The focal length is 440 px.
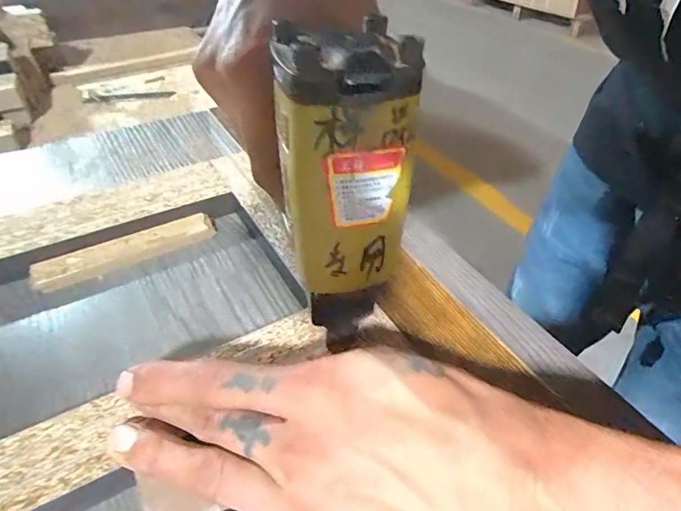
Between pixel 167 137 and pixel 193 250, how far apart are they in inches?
7.04

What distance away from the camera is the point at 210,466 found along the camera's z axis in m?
0.16

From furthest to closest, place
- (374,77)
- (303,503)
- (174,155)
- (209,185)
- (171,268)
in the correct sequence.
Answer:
(174,155), (209,185), (171,268), (303,503), (374,77)

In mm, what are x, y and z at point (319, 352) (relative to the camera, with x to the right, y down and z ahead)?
(-10, 49, 225)

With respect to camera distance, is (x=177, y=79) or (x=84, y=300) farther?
(x=177, y=79)

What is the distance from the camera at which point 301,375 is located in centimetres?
16.6

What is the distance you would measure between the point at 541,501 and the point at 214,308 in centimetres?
20.1

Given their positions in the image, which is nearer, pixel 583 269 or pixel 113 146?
pixel 113 146

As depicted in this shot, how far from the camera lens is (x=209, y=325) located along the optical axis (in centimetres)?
26.5

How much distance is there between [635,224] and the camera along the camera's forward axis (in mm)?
434

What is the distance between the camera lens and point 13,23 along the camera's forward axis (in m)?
0.53

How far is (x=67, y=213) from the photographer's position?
1.002 ft

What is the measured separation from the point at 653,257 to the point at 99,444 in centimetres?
48.3

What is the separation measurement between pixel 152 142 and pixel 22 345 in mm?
237

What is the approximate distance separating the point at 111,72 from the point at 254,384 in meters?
0.59

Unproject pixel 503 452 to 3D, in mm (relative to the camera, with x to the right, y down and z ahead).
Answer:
(52, 62, 140)

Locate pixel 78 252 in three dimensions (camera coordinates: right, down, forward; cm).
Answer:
(-17.0, -0.2, 28.8)

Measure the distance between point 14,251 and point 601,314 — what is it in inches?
22.02

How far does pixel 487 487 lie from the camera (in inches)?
5.41

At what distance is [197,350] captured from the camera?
9.77 inches

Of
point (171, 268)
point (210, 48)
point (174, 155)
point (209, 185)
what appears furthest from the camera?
point (174, 155)

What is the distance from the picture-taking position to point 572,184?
480 mm
